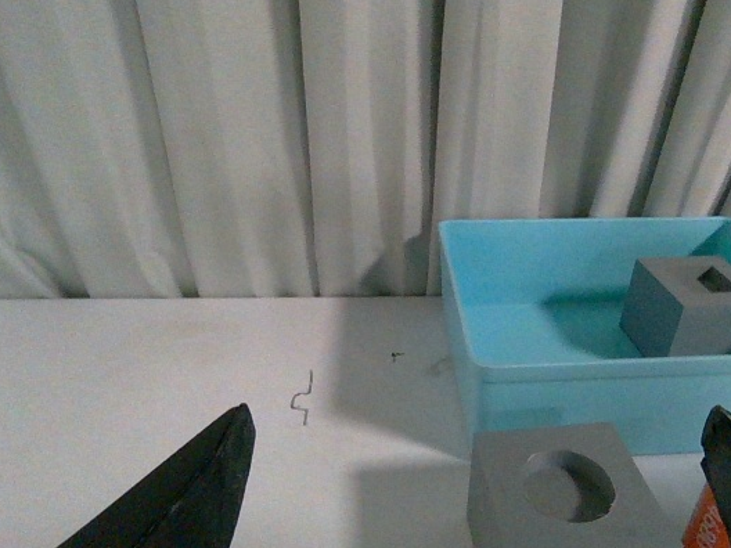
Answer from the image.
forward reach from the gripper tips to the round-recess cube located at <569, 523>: 0.11 m
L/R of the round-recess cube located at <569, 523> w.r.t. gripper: Right
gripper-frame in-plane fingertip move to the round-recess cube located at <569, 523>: Right 0.07 m, down 0.18 m
